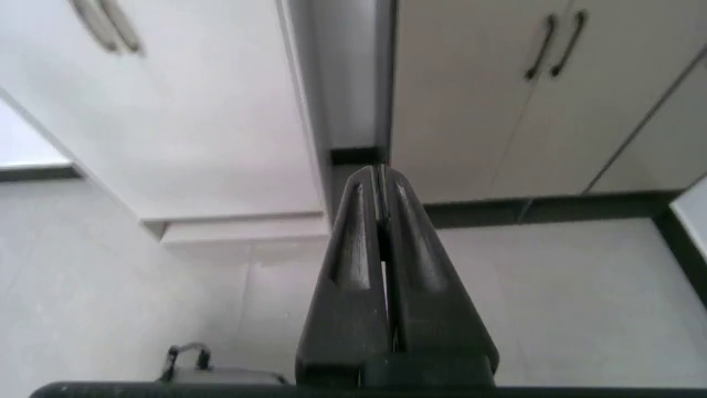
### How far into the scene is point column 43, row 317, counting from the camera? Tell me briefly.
About 1.002 m.

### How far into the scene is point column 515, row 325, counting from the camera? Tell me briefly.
About 1.004 m.

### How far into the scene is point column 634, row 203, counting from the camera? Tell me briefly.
About 1.172 m.

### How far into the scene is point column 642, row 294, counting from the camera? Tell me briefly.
About 1.067 m.

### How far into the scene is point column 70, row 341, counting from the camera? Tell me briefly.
About 0.980 m.

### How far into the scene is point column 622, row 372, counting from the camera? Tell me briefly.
About 0.981 m.

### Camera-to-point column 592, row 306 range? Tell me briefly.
The depth is 1.044 m.

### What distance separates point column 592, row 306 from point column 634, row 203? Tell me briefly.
I get 0.399 m.

